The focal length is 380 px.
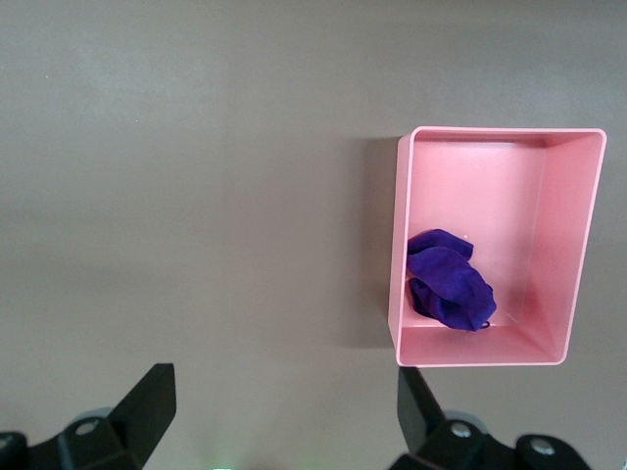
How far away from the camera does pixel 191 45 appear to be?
1.663 ft

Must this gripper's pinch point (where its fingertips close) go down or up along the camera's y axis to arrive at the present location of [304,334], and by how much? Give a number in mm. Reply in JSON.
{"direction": "down", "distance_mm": 98}

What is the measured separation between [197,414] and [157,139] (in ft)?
1.495

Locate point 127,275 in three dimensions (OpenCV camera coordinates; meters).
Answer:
(-0.289, 0.060, 0.580)

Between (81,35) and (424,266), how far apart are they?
57.0 centimetres

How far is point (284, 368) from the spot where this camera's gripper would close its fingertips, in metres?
0.491

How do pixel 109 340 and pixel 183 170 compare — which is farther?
pixel 109 340

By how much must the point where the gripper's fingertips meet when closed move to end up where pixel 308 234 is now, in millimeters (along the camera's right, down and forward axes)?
(-1, -63, 410)

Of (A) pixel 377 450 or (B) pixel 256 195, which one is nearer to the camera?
(B) pixel 256 195

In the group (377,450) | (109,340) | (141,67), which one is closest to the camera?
(141,67)

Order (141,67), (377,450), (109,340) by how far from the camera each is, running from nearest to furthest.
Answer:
1. (141,67)
2. (109,340)
3. (377,450)

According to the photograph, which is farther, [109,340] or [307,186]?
[109,340]

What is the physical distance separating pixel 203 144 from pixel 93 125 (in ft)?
0.506

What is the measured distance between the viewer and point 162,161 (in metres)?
0.541

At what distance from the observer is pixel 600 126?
1.797 ft

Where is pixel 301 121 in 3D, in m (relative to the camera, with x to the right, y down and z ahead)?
(-0.021, -0.162, 0.534)

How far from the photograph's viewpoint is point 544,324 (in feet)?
1.853

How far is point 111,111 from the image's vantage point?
52.3 cm

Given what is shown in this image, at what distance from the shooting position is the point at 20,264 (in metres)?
0.571

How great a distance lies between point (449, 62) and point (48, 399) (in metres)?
0.822

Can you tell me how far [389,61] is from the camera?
1.703 ft

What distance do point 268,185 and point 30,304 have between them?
1.374 ft

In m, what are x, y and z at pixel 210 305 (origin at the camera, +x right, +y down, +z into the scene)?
(-0.166, 0.109, 0.596)

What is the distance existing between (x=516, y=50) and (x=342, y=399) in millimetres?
597

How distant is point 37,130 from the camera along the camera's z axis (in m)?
0.526

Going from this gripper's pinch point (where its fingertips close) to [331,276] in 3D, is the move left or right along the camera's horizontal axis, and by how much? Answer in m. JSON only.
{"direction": "right", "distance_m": 0.035}

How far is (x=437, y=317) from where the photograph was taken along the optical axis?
56.3cm
